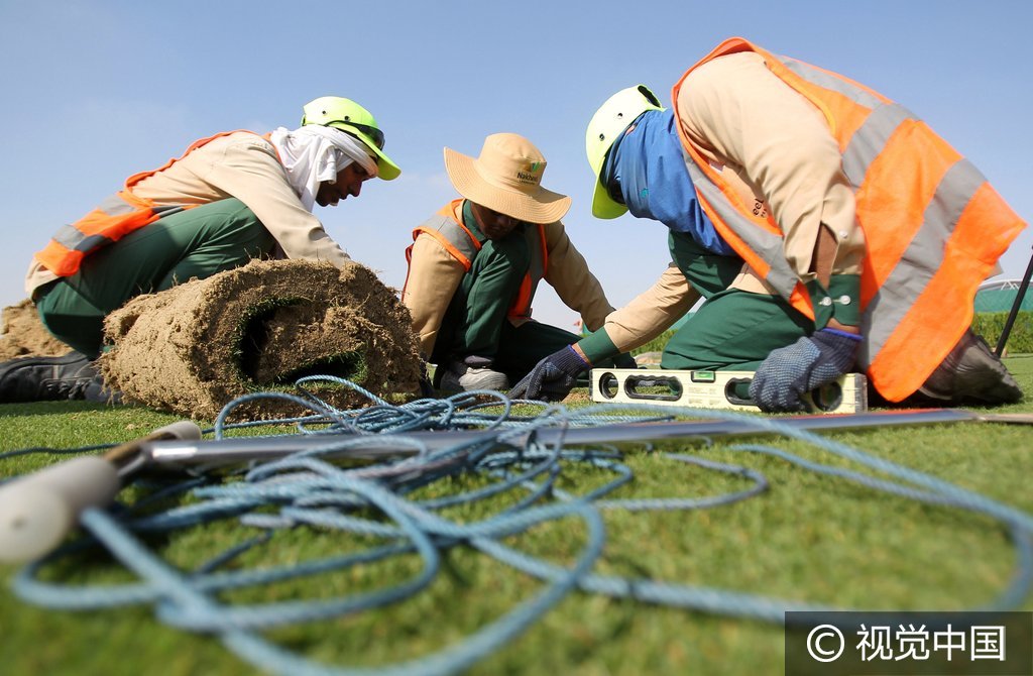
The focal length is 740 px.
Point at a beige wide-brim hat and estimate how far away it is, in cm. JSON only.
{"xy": [507, 179], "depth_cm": 183.9}
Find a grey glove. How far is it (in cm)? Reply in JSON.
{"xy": [803, 369], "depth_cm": 128.2}
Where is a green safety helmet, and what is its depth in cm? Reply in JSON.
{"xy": [608, 134], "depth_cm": 169.7}
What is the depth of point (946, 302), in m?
1.29
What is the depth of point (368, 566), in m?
0.63
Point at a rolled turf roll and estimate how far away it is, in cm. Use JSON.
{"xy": [261, 338], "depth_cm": 148.1}
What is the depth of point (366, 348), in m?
1.54
